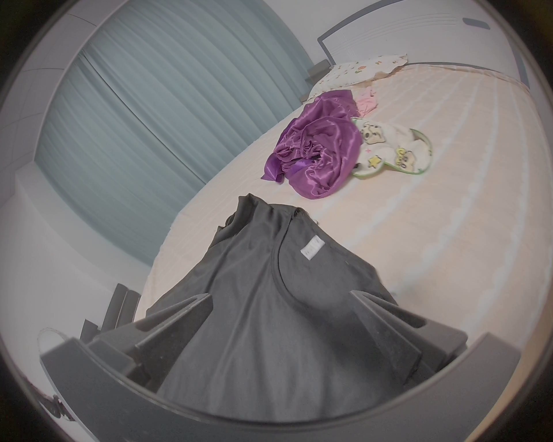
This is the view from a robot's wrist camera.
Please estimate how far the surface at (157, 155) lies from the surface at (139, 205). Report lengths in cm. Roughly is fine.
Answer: 65
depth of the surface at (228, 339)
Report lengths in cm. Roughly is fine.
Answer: 17
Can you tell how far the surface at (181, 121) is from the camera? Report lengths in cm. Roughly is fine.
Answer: 110
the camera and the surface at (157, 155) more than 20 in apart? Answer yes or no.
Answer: Yes
